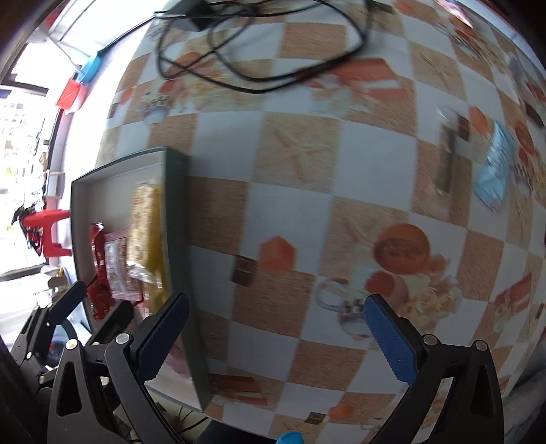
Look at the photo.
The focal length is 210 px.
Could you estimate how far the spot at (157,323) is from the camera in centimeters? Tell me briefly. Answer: Roughly 7.3 centimetres.
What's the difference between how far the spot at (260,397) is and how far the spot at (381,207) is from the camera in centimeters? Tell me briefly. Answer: Around 5.3 centimetres, I think.
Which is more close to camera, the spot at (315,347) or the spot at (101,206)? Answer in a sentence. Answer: The closer one is the spot at (315,347).
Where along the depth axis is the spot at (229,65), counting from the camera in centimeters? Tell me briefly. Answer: Maybe 17.4 centimetres.
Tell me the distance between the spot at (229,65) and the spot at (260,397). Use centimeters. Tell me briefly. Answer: Somewhere around 40.1 centimetres.
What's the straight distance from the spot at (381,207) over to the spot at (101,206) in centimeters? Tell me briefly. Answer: Just about 35.1 centimetres.
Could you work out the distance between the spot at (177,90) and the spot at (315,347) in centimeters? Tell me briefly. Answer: ~32.7 centimetres
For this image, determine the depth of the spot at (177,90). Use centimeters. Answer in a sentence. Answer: I'd estimate 19.0 centimetres.
